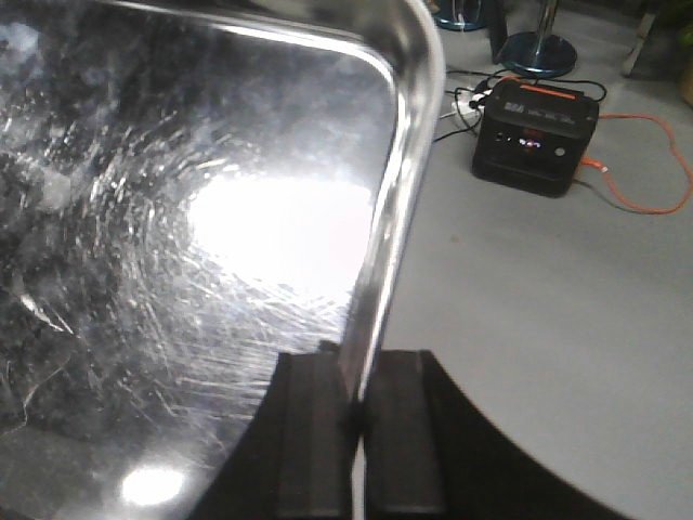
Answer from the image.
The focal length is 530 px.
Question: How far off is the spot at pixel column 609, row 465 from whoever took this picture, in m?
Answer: Approximately 1.031 m

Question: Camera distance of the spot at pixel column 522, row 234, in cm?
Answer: Approximately 145.8 cm

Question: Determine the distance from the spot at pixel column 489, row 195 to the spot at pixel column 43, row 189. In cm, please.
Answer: Approximately 156.7 cm

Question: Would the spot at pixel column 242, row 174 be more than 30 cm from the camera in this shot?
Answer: No

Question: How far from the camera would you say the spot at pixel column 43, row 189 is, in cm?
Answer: Approximately 18.9 cm

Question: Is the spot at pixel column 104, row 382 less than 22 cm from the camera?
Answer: Yes

